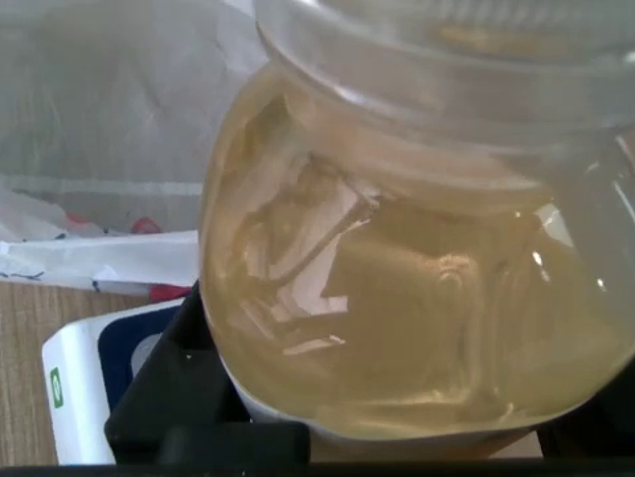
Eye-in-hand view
depth of the point at [212, 97] relative to the point at [125, 365], how much more
[cm]
13.1
Not the pixel distance, the real one: how far is the point at [28, 229] from the scanner at pixel [115, 378], in cm?
6.9
Does the scanner at pixel [115, 378] appear deeper in the image than the point at [131, 155]?
no
Estimate depth: the point at [143, 334]. [cm]
19.2
how far between the point at [68, 402] and the point at [212, 97]
[cm]
22.0
